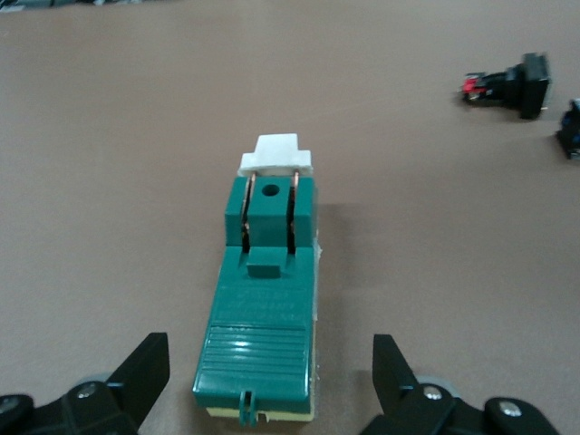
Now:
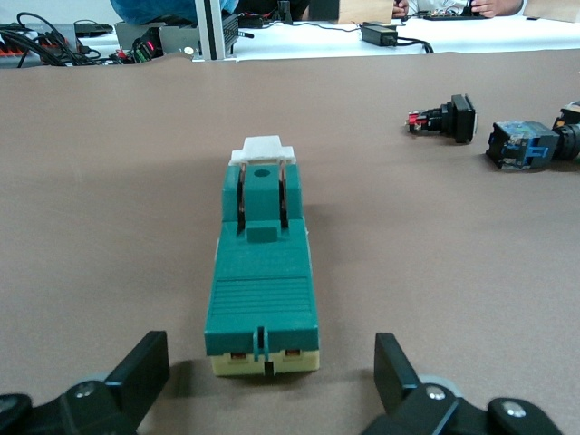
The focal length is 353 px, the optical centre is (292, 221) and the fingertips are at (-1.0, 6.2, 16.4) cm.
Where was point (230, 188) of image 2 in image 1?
[233, 212]
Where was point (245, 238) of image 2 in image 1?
[246, 272]
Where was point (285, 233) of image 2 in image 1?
[290, 265]
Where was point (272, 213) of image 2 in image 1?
[278, 240]
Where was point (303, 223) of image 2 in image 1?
[313, 252]
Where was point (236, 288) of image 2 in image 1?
[229, 337]
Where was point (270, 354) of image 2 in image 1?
[260, 410]
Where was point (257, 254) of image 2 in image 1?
[257, 294]
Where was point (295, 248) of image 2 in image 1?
[298, 289]
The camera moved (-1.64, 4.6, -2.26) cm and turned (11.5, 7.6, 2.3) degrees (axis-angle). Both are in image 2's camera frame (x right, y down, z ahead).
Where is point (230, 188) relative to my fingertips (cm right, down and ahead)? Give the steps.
Match in image 1: (233, 212)
Lens distortion: small
Without the rotation = (233, 212) rotated by (-11.5, -7.6, -2.3) degrees = (183, 288)
Shift in y = 288 − 188 = 100 px
Pixels from centre = 288 − 221 = 67 px
Depth = (focal length × move down − pixels from centre × move ahead) / shift = (353 × 4.6 − 67 × (-2.26)) / 100 = (1623.8 − (-151.42)) / 100 = 1775.22 / 100 = 17.8 cm
Right of the camera = (x − centre x) × depth / focal length = (230 − 292) × 17.8 / 353 = -3.1 cm
Down from the camera = (y − centre y) × depth / focal length = (188 − 221) × 17.8 / 353 = -1.7 cm
Offset = (right, down, depth) − fingertips = (-3.1, -1.7, 17.8) − (-1.0, 6.2, 16.4) = (-2.1, -7.9, 1.4) cm
Between the fingers? no
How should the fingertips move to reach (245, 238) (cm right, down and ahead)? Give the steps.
Match in image 1: (246, 272)
Lens distortion: small
Without the rotation = (246, 272) rotated by (-11.5, -7.6, -2.3) degrees = (197, 353)
Shift in y = 353 − 238 = 115 px
Pixels from centre = 353 − 221 = 132 px
Depth = (focal length × move down − pixels from centre × move ahead) / shift = (353 × 4.6 − 132 × (-2.26)) / 115 = (1623.8 − (-298.32)) / 115 = 1922.12 / 115 = 16.7 cm
Right of the camera = (x − centre x) × depth / focal length = (245 − 292) × 16.7 / 353 = -2.2 cm
Down from the camera = (y − centre y) × depth / focal length = (238 − 221) × 16.7 / 353 = 0.8 cm
Offset = (right, down, depth) − fingertips = (-2.2, 0.8, 16.7) − (-1.0, 6.2, 16.4) = (-1.2, -5.4, 0.3) cm
Between the fingers? no
